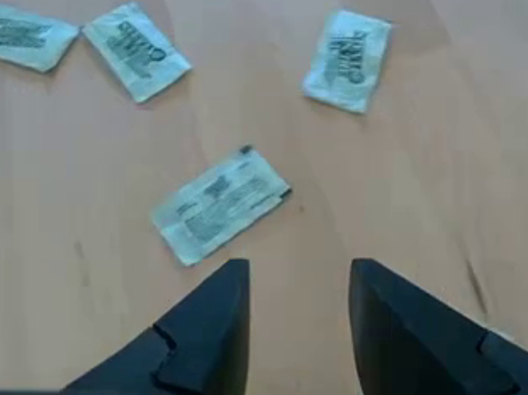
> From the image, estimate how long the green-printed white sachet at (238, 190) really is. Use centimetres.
Probably 6.0 cm.
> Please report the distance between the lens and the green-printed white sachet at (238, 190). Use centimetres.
25.8 cm from the camera.
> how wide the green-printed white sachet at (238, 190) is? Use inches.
Somewhere near 1.3 in.
